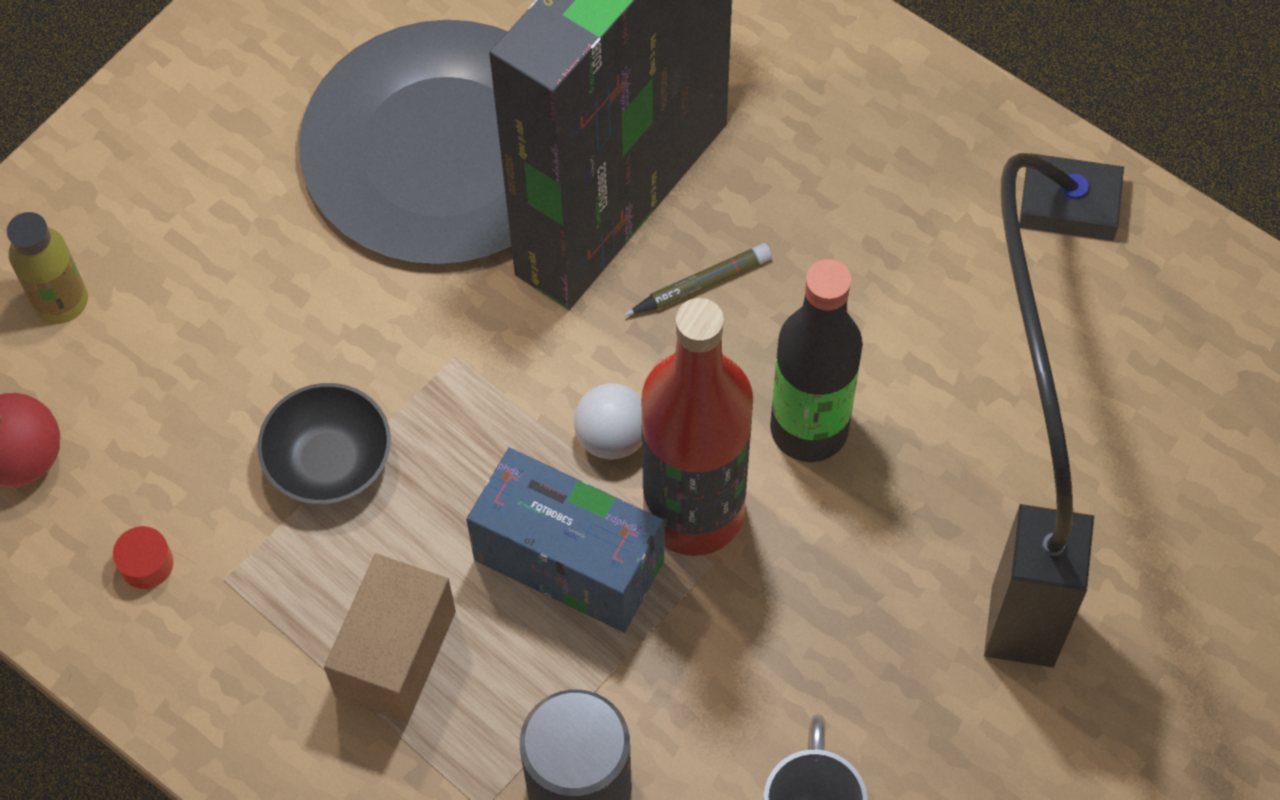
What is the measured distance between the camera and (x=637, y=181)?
1.816m

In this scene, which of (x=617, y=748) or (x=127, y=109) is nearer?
(x=617, y=748)

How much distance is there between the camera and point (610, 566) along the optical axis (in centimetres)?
166.9

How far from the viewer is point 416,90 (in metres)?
1.937

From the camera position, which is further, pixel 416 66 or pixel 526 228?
pixel 416 66

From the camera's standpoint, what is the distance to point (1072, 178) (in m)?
1.855

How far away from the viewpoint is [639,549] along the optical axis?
1675 millimetres

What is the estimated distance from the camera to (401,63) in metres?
1.941

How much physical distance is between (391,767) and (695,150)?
54.9cm

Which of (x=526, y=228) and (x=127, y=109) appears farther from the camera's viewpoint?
(x=127, y=109)

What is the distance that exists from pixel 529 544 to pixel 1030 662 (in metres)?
0.372

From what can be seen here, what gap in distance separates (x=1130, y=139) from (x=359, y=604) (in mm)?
1364

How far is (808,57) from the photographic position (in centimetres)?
195.3

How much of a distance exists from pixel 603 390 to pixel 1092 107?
1.165 m

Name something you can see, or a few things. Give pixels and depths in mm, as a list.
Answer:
- ball [609,421]: 1748 mm
- box [601,125]: 1685 mm

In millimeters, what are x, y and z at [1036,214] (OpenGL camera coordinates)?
(310, 145, -1857)

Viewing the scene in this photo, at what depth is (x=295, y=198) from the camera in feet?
6.225

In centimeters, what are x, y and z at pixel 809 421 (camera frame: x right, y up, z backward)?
(12.3, -1.6, -172.9)
